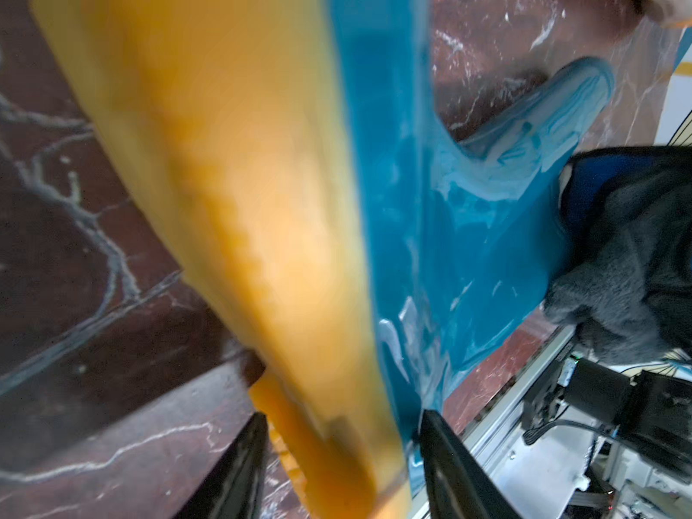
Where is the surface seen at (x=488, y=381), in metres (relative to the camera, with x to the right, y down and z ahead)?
(0.133, 0.107, 0.274)

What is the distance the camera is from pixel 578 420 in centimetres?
40.6

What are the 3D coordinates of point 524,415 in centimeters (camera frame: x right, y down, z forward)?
(21.4, 17.6, 35.2)

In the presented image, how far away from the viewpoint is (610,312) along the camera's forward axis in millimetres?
201

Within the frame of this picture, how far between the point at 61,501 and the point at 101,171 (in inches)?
3.86

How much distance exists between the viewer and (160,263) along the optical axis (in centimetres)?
9.2

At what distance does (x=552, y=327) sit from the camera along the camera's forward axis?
0.360 meters

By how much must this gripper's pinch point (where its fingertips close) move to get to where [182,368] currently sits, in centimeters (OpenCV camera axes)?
(-5.8, -1.3, 0.8)

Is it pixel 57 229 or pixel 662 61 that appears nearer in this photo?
pixel 57 229

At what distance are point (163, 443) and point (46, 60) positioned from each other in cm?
11.4

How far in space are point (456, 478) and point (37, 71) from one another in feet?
0.437

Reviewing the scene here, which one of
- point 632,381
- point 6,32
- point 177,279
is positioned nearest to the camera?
point 6,32

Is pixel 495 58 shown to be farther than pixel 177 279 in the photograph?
Yes

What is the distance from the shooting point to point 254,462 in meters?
0.081

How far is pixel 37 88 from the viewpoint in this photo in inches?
2.69

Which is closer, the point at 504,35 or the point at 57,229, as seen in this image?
the point at 57,229

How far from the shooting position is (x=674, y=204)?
0.626ft

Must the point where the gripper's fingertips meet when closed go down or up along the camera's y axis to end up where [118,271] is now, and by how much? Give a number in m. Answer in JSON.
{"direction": "up", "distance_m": 0.047}

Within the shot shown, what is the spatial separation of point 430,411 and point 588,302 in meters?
0.184

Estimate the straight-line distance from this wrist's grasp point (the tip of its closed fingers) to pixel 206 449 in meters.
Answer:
0.063

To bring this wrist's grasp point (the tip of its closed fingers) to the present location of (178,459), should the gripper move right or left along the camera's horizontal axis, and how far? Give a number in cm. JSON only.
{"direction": "left", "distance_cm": 6.3}

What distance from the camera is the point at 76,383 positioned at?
0.086 m

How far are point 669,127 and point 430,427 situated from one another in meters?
0.664

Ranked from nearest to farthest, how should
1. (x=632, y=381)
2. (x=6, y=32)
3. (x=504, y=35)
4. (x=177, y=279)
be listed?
(x=6, y=32), (x=177, y=279), (x=504, y=35), (x=632, y=381)

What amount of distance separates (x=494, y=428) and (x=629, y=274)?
0.666ft

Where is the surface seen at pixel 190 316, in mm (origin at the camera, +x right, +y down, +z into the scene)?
(-54, 19, 101)

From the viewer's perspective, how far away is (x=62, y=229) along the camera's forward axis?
0.251 feet
